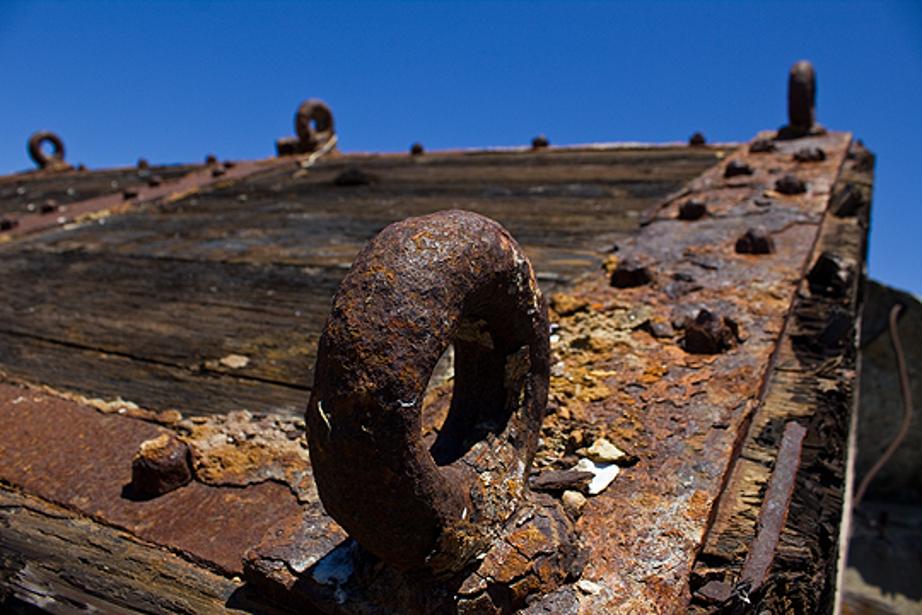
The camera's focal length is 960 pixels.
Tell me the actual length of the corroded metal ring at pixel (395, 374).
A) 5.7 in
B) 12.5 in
A) 5.7 in
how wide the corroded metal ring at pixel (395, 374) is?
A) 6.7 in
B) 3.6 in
B) 3.6 in
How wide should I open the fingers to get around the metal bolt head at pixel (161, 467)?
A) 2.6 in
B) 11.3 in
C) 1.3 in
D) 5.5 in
C) 1.3 in
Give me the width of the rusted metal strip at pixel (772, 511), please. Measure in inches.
0.5 in
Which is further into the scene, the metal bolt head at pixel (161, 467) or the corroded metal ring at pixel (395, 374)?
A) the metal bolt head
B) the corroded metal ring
A) the metal bolt head
